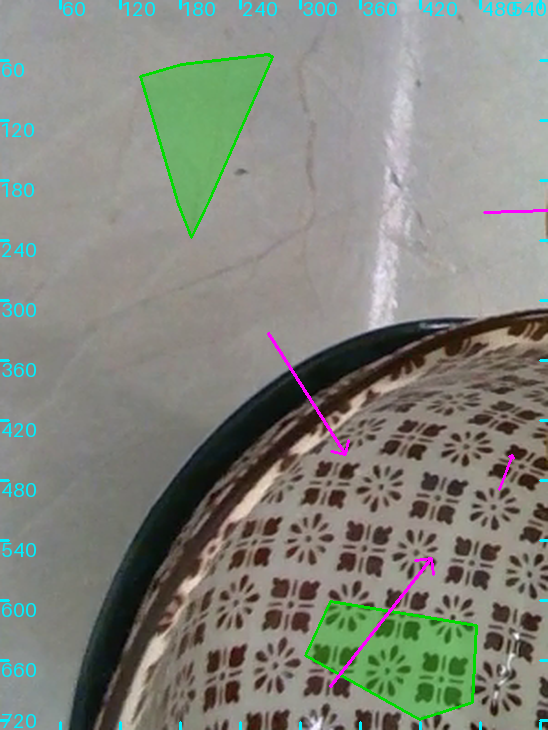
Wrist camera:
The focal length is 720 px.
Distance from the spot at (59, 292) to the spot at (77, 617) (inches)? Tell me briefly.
Best guess: 2.5 inches.
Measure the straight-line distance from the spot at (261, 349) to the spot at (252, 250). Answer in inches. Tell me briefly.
Looks like 0.8 inches.
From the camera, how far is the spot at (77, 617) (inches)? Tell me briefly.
Approximately 5.7 inches.
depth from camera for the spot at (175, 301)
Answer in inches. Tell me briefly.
Roughly 5.9 inches from the viewpoint.
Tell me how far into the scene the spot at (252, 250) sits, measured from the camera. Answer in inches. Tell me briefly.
It's 6.1 inches away.
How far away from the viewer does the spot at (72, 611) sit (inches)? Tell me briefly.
It's about 5.7 inches away.
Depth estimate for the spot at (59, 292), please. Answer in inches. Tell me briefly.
Its depth is about 5.6 inches.
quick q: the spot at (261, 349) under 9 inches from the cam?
Yes
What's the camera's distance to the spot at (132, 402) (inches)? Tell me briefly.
It's 5.8 inches away.
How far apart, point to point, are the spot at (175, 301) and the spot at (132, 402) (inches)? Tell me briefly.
Roughly 0.9 inches in a straight line.
